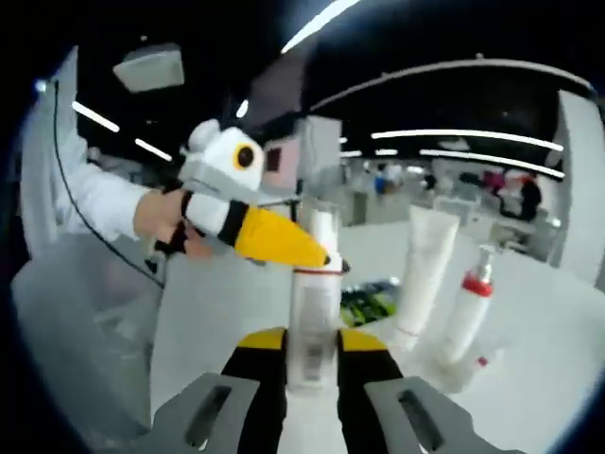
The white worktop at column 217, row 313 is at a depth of 29.6 cm.
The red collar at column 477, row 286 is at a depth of 14.7 cm.
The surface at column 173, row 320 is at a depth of 25.7 cm.
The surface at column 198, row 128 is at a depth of 15.6 cm.
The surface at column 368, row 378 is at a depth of 6.0 cm.
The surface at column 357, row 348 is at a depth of 8.5 cm.
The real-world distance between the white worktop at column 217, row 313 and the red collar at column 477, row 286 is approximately 36.9 cm.
